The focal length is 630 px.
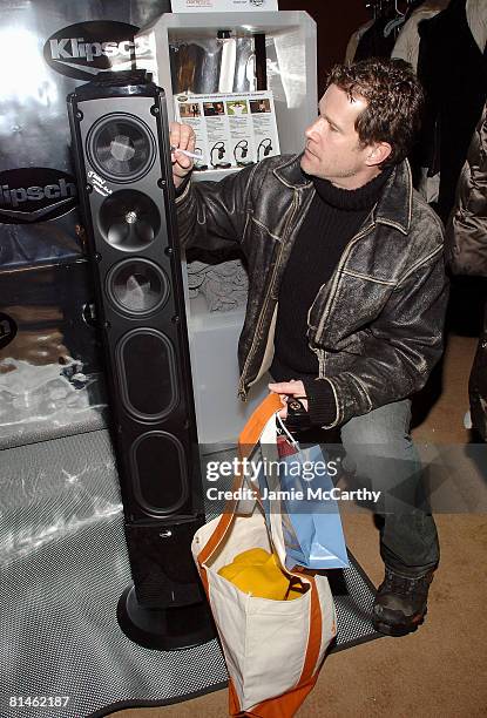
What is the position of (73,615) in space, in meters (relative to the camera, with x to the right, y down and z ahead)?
(-0.42, 0.63, 1.54)

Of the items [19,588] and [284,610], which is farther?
[19,588]

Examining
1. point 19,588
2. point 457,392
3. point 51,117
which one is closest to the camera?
point 19,588

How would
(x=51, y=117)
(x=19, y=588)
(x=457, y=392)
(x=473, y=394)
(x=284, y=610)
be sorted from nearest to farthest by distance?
(x=284, y=610) < (x=473, y=394) < (x=19, y=588) < (x=51, y=117) < (x=457, y=392)

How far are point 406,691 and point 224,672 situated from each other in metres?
0.39

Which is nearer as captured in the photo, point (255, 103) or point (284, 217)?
point (284, 217)

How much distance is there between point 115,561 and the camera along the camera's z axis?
1.71m

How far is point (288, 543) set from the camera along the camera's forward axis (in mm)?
1172

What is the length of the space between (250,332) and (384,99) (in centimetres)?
61

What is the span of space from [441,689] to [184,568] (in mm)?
606

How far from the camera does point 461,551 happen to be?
68.2 inches

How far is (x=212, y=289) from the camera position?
214 cm

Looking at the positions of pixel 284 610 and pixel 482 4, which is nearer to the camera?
pixel 284 610

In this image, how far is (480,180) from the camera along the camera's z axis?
1.21 metres

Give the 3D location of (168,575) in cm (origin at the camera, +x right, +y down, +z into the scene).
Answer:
(-17, 49, 141)

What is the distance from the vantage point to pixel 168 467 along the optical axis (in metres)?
1.31

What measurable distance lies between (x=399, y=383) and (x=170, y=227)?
0.61m

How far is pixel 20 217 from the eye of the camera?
2.07 meters

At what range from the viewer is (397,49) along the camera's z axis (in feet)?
7.97

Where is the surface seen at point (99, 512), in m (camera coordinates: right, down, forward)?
(-0.44, 0.47, 1.92)

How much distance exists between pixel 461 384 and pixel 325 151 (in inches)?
62.2

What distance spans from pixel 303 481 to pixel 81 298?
1.34m

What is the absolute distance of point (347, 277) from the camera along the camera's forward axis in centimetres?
138
